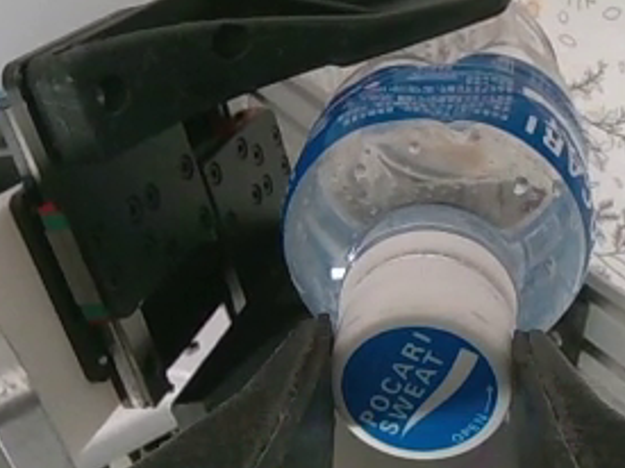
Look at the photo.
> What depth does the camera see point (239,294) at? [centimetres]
25.3cm, roughly.
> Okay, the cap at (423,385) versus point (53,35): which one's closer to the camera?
Should be the cap at (423,385).
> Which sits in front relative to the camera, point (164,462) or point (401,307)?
That's point (164,462).
